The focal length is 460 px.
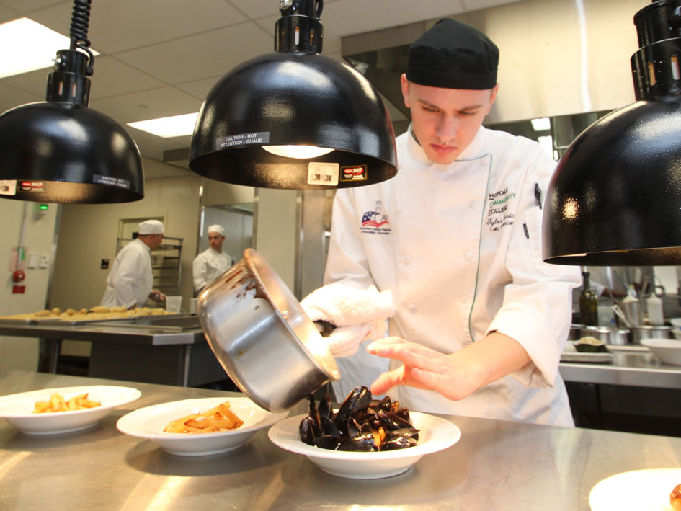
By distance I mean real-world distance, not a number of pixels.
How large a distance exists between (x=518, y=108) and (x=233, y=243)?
4823 mm

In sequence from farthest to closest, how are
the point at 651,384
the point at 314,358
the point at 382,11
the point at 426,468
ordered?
the point at 382,11 → the point at 651,384 → the point at 426,468 → the point at 314,358

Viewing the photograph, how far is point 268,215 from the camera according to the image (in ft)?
14.7

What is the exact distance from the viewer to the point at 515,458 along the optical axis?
78 centimetres

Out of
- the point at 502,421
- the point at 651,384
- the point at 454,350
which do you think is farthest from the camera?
the point at 651,384

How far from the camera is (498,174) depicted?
55.7 inches

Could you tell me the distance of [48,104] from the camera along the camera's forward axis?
0.96 metres

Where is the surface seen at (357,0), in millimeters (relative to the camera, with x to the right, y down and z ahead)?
(100, -1490, 2661)

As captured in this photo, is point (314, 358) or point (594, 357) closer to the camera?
point (314, 358)

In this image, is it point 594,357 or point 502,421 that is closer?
point 502,421

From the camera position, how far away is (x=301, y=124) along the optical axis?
0.63 metres

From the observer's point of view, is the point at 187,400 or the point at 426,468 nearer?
the point at 426,468

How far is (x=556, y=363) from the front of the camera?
42.7 inches

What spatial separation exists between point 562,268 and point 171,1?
276 cm

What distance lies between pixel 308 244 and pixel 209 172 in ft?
11.4

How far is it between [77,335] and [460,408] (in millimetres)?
2451

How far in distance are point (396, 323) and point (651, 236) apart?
3.85ft

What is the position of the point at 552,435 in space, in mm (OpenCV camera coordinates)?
(423, 359, 887)

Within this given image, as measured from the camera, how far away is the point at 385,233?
155 cm

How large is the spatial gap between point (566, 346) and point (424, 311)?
1.37m

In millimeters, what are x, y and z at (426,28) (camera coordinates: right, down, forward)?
(543, -1417, 2821)

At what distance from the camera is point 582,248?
0.44 meters

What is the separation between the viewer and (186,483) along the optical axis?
2.33 feet
